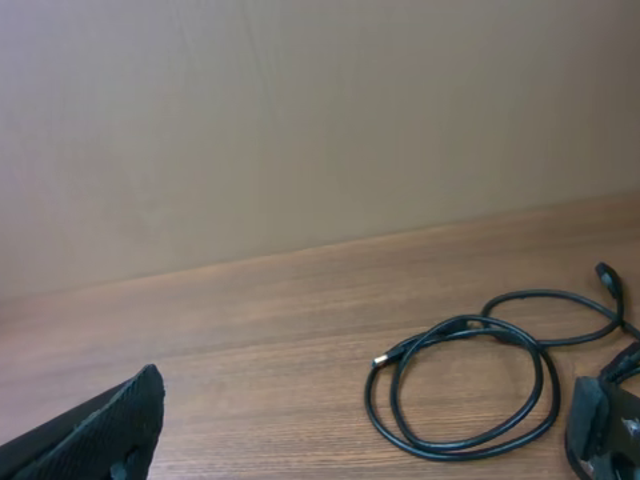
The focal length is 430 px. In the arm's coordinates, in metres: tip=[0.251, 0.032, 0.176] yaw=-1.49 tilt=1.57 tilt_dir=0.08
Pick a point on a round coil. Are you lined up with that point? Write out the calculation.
Round coil: at (464, 447)
Where the gripper would land, going straight down: below the image
Gap right in the image ≈ 0.018 m
Gap up in the image ≈ 0.135 m
Image right, in the arm's axes = (cos(yaw), sin(yaw)) = (cos(-1.49), sin(-1.49)) = (0.081, -0.997)
Image up, in the arm's axes = (-sin(yaw), cos(yaw)) = (0.997, 0.081)
Move = gap right × image right + gap up × image up = 0.018 × (0.081, -0.997) + 0.135 × (0.997, 0.081) = (0.136, -0.007) m
Target = tip + move = (0.251, 0.032) + (0.136, -0.007) = (0.387, 0.025) m
Distance to move = √(0.136² + (-0.007)²) = 0.136 m
Lined up (within 0.02 m)? 0.136 ≥ 0.02, so no
